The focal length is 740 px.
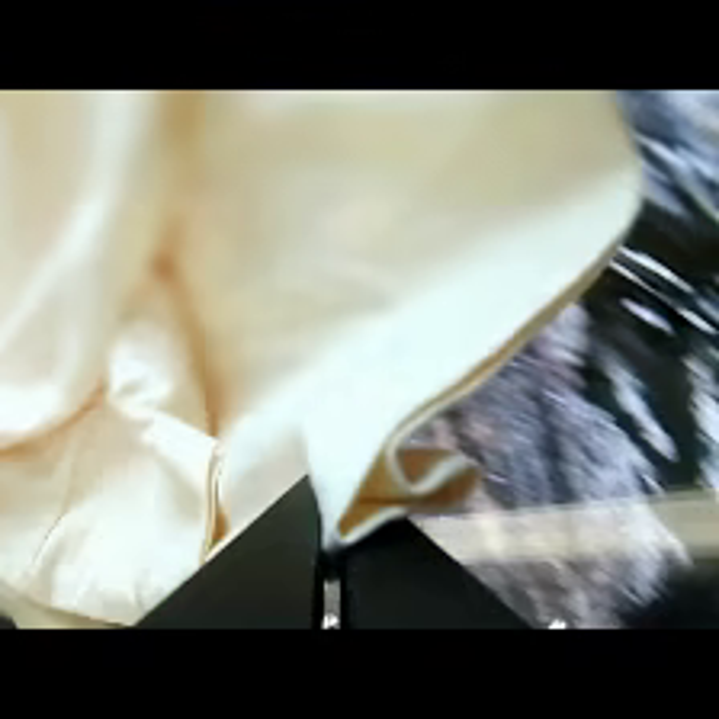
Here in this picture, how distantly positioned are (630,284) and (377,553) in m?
0.111

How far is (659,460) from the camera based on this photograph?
194 mm

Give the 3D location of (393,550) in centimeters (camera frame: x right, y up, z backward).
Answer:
(1.3, -2.5, -12.0)

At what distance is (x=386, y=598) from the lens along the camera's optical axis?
0.344 ft

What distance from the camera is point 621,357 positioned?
0.193 metres

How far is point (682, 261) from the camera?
17.7 cm

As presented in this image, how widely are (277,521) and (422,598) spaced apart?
0.036m

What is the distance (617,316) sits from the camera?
0.191 m

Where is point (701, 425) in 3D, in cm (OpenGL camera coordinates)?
(9.7, -0.7, -18.5)

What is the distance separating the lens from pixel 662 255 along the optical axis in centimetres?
18.0

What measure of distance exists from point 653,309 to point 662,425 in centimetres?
3.0

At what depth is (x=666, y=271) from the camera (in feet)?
0.591

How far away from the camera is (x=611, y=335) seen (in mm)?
193

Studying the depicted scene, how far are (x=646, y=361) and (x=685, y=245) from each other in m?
0.030

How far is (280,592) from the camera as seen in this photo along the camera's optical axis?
10.7 cm

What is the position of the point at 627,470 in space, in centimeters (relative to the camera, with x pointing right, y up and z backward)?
(8.6, -2.0, -20.1)
